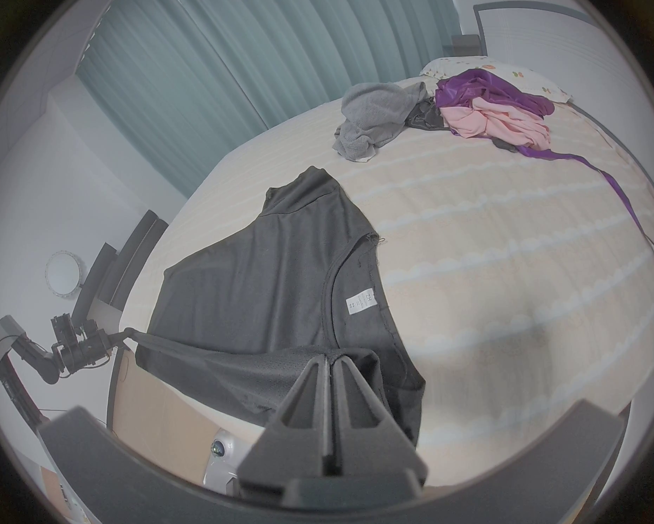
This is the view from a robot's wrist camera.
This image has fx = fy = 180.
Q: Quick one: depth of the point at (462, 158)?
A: 24.0 cm
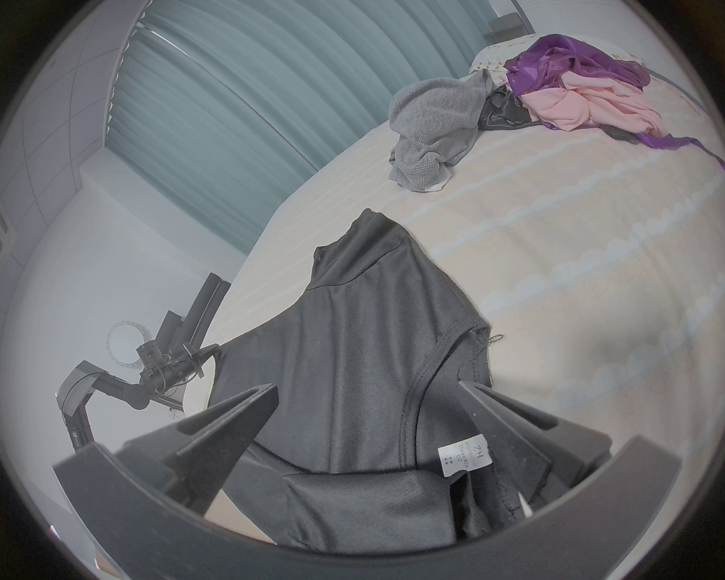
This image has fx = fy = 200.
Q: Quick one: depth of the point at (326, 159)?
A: 133.0 cm
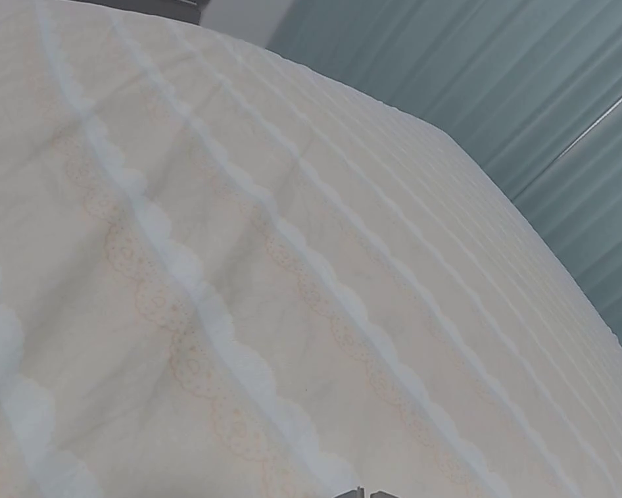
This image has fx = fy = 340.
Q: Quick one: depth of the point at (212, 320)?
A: 13.9 cm
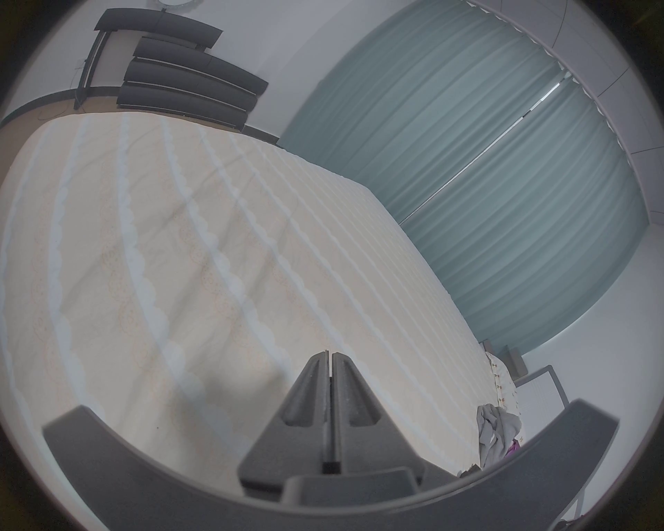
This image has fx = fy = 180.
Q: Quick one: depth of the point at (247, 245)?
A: 20.3 cm
